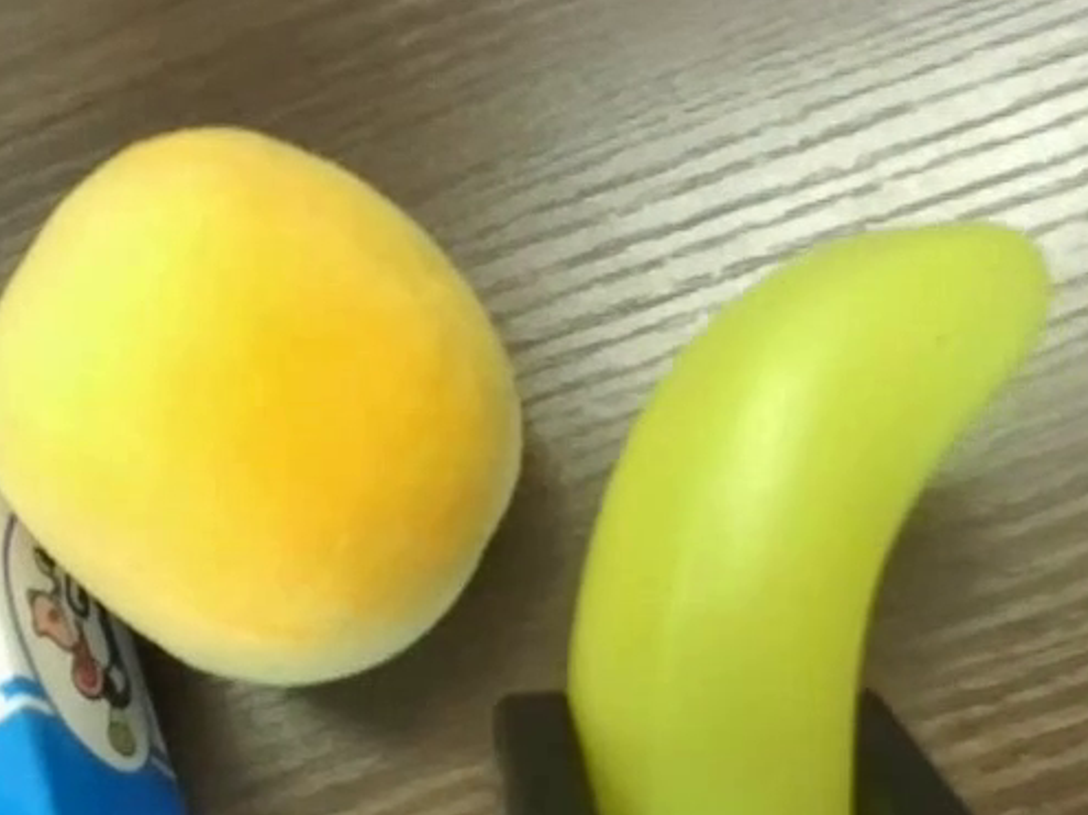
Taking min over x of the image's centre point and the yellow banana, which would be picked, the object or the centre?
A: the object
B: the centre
B
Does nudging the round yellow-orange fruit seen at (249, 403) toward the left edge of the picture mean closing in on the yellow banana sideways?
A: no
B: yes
A
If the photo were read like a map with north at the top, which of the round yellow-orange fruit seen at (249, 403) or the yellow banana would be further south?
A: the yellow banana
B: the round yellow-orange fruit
A
